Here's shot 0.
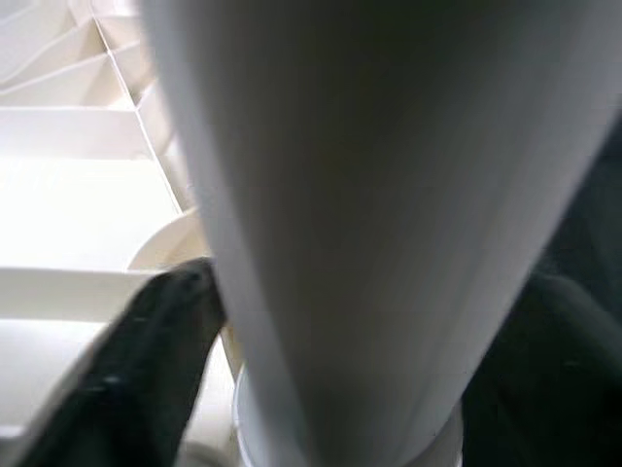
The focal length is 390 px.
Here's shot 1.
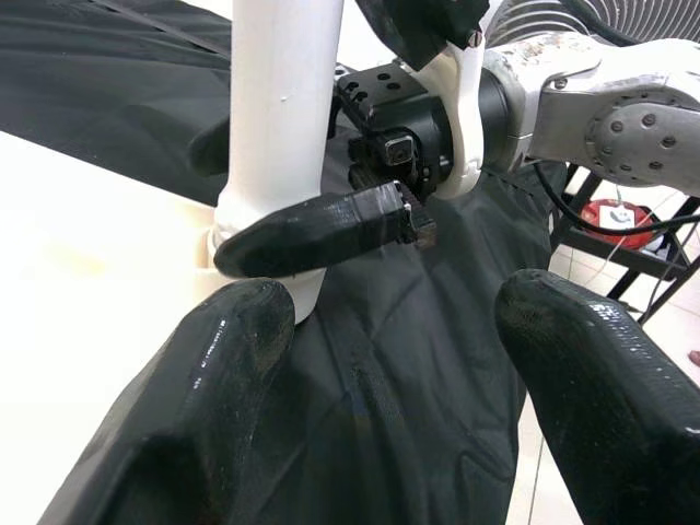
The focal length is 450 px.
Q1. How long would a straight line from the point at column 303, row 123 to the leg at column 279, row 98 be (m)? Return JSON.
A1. {"result_m": 0.013}

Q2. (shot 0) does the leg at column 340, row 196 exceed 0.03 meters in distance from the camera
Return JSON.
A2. {"result": true}

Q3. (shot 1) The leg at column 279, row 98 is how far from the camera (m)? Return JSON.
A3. {"result_m": 0.138}

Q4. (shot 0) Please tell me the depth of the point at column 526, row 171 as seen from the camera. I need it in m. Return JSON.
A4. {"result_m": 0.052}

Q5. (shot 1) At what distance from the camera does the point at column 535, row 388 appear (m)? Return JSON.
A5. {"result_m": 0.082}

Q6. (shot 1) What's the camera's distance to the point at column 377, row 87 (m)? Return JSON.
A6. {"result_m": 0.177}

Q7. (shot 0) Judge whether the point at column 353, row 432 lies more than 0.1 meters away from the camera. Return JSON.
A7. {"result": false}

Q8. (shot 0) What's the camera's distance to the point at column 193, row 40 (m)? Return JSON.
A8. {"result_m": 0.048}

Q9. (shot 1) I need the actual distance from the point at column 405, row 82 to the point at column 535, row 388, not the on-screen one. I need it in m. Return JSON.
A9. {"result_m": 0.136}

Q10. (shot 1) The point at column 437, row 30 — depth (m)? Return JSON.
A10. {"result_m": 0.150}

